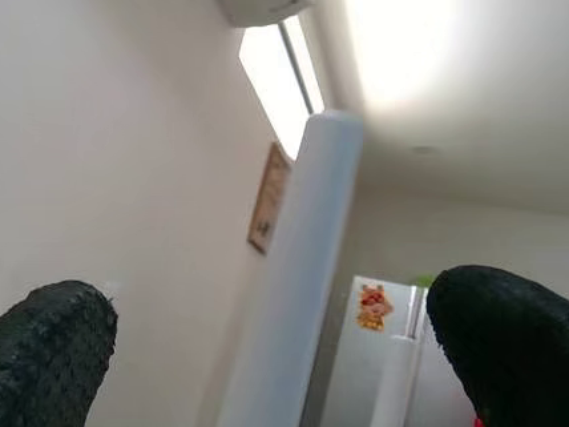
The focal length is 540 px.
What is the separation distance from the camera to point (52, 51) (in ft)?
2.766

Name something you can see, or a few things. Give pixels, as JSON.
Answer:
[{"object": "leg", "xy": [275, 355]}]

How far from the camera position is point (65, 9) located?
85.5 centimetres

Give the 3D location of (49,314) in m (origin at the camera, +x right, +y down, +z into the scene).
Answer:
(-0.033, 0.014, 0.073)

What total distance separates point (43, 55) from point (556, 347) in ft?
2.983

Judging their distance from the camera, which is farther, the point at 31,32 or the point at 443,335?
the point at 31,32

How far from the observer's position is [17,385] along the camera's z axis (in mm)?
63

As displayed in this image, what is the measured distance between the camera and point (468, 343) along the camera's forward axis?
0.087m

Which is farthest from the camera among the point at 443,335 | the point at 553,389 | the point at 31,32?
the point at 31,32

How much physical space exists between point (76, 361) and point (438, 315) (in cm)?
6.2

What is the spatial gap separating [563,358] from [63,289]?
0.071m

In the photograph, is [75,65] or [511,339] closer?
[511,339]

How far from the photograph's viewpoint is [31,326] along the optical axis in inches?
2.81

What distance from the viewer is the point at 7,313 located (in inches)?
3.01

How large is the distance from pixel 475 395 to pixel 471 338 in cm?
1.0

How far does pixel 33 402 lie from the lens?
65 millimetres

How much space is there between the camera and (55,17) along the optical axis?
2.774 feet

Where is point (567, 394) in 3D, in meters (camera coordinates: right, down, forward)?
(0.034, 0.022, 0.067)
